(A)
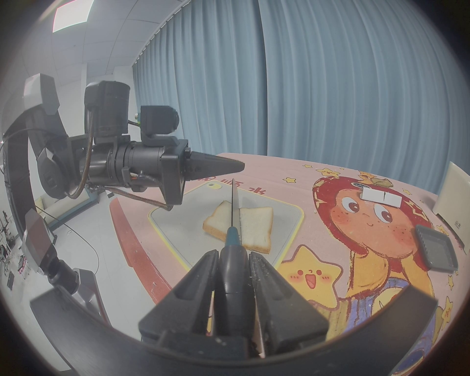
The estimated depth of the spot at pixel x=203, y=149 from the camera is 1.537 meters.
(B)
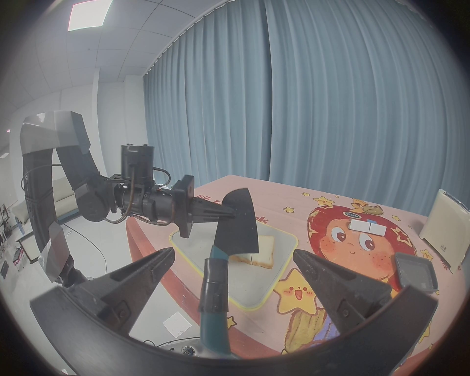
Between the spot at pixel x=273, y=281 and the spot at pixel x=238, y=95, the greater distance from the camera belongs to the spot at pixel x=238, y=95.
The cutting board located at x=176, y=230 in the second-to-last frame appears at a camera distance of 0.195 meters.
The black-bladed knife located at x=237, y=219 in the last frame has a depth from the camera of 0.205 meters.
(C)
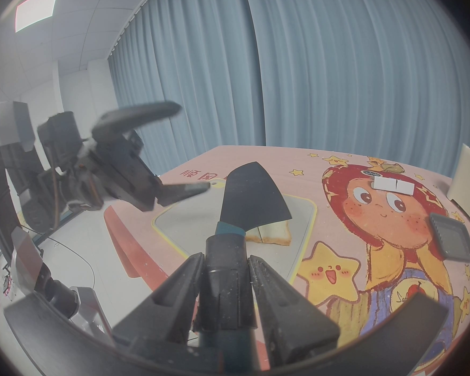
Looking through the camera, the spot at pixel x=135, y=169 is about 0.123 meters away.
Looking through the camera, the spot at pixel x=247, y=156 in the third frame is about 0.496 meters away.
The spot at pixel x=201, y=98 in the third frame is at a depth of 1.174 meters.
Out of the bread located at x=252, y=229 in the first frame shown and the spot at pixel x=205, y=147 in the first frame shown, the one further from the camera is the spot at pixel x=205, y=147 in the first frame shown.
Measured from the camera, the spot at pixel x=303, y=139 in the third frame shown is 0.930 meters away.
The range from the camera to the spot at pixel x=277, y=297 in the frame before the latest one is 0.152 meters.
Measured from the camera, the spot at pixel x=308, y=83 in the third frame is 0.737 meters away.
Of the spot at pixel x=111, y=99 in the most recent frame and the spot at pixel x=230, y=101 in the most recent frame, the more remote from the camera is the spot at pixel x=111, y=99 in the most recent frame.
